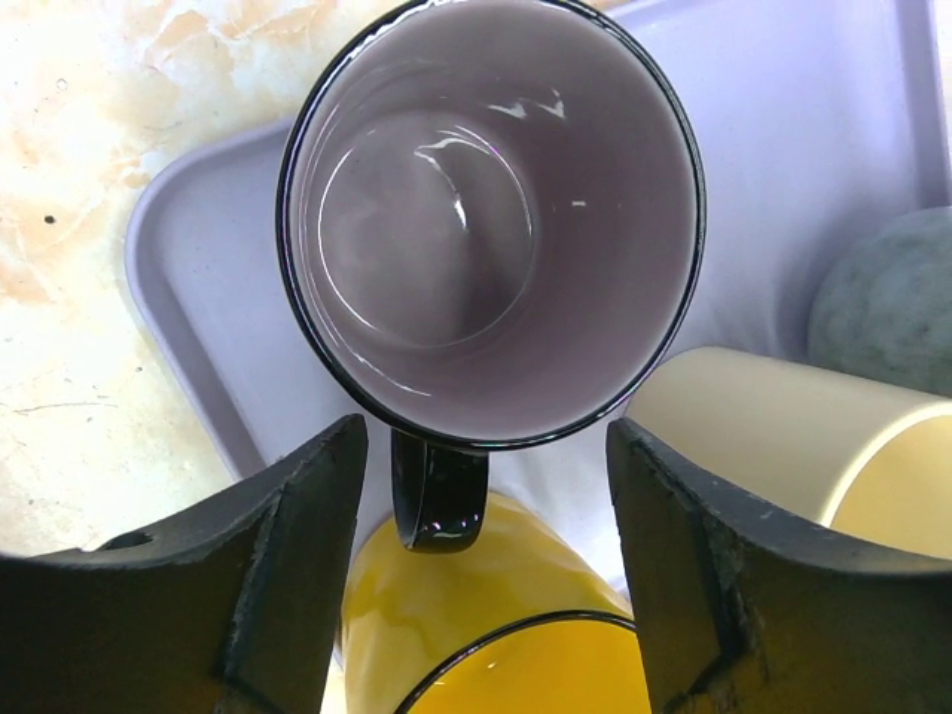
nearest to the jaws — the yellow cup near x=503, y=625 or the tray near x=811, y=97?

The yellow cup.

